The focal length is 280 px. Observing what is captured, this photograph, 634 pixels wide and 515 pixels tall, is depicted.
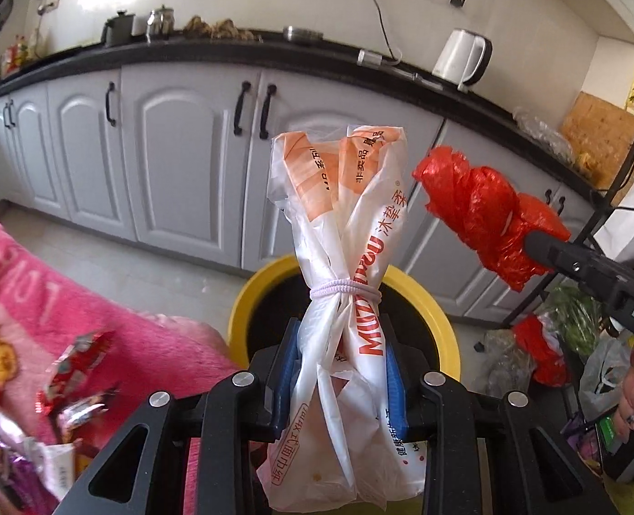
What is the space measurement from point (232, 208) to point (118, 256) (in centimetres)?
58.4

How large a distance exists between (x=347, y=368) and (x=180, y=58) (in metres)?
0.661

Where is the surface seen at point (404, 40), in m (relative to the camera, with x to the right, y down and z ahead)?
(0.307, -0.808, 0.770)

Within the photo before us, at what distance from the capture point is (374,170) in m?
0.115

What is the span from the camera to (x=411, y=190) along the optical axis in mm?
618

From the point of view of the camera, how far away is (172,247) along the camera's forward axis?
2.774ft

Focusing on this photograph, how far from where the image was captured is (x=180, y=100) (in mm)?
520

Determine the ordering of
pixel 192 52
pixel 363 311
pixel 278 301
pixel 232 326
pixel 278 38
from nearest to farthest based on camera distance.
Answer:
1. pixel 363 311
2. pixel 232 326
3. pixel 278 301
4. pixel 192 52
5. pixel 278 38

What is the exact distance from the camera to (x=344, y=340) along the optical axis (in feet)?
0.333

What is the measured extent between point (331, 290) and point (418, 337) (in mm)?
303

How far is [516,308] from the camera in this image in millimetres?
795

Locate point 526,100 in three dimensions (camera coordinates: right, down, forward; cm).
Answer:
(87.5, -67.8, 80.3)

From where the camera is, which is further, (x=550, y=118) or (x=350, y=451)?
(x=550, y=118)

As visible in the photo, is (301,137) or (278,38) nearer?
(301,137)

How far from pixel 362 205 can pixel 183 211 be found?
0.760 meters

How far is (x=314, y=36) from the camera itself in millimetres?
714

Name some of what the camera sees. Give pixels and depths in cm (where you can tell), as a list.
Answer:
- red plastic bag [480, 208]: 13.5 cm
- pink blanket [62, 299]
- yellow-rimmed bin [243, 299]: 30.1 cm

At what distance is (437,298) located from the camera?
0.860 m
